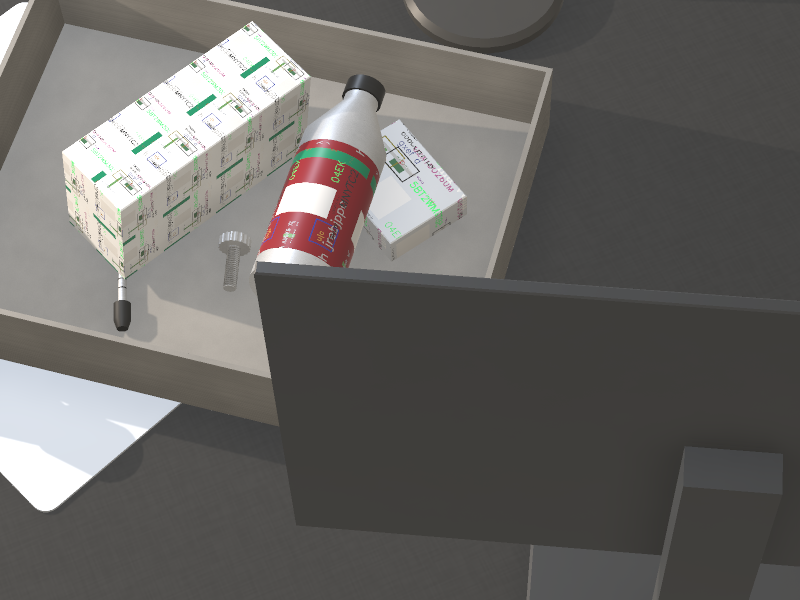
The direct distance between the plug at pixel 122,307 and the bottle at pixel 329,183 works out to 18 centimetres.
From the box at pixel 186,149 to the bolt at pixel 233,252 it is 10 centimetres.
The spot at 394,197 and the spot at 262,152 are 10 centimetres apart.
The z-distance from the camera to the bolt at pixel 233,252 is 157 centimetres.
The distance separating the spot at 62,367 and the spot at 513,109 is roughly 39 centimetres.
